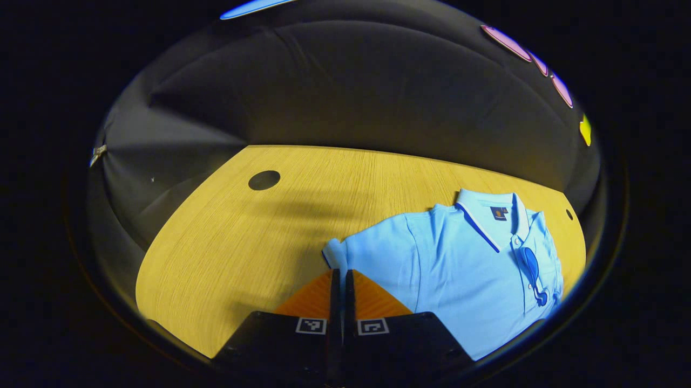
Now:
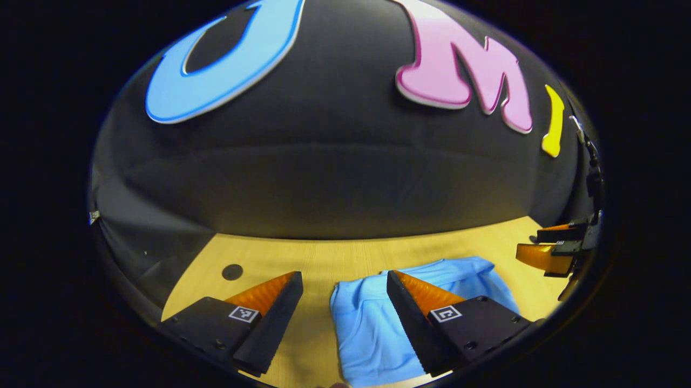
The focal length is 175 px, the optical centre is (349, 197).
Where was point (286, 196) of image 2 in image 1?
[371, 76]
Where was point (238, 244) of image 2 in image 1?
[274, 154]
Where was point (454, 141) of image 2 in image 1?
[522, 79]
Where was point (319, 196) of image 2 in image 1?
[411, 82]
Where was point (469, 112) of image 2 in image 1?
out of view
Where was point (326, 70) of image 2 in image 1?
out of view
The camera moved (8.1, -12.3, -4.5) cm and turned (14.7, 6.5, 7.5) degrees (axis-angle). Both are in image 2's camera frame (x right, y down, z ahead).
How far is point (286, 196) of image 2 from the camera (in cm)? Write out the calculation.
In image 1: (371, 76)
Lens distortion: too large to triangulate
Depth by eye ≈ 25.0 cm
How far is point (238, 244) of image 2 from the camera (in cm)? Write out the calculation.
In image 1: (274, 154)
Lens distortion: too large to triangulate
Depth by eye ≈ 34.0 cm
